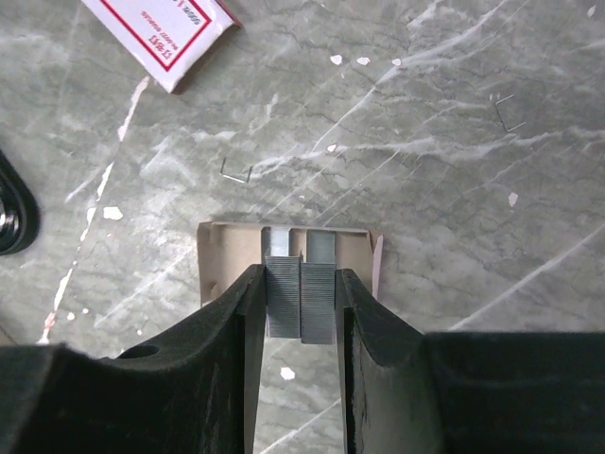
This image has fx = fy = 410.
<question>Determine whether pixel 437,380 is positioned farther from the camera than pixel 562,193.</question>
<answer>No.</answer>
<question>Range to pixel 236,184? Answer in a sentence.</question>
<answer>Measured from the camera, pixel 236,184 is 18.2 centimetres away.</answer>
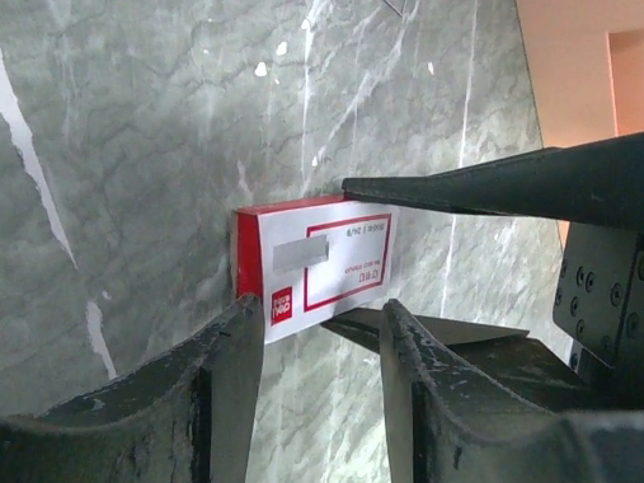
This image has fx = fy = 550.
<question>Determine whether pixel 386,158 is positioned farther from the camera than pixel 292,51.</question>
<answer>Yes.</answer>
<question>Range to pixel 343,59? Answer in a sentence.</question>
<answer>Measured from the camera, pixel 343,59 is 18.7 centimetres away.</answer>
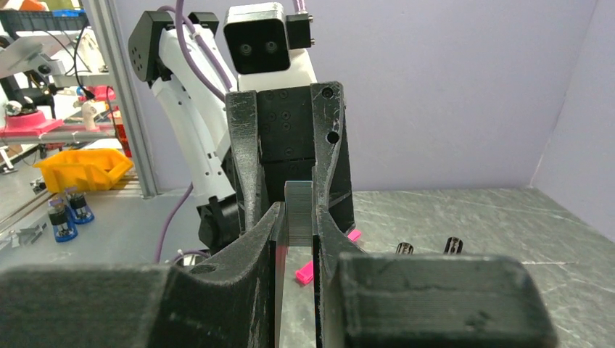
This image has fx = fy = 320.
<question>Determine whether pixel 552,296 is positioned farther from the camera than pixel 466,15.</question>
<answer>No.</answer>
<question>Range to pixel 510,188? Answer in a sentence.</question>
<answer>Measured from the camera, pixel 510,188 is 85.5 centimetres away.</answer>
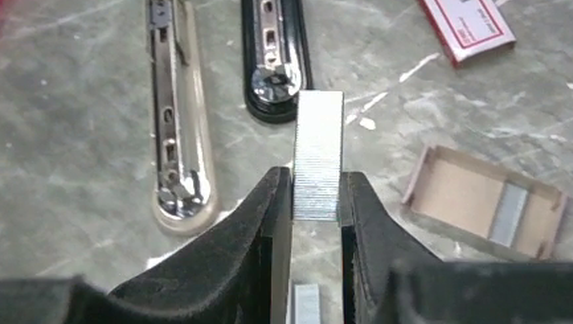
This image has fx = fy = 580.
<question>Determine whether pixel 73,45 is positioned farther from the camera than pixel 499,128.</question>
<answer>Yes.</answer>
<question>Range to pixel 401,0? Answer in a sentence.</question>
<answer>Measured from the camera, pixel 401,0 is 35.9 centimetres away.</answer>
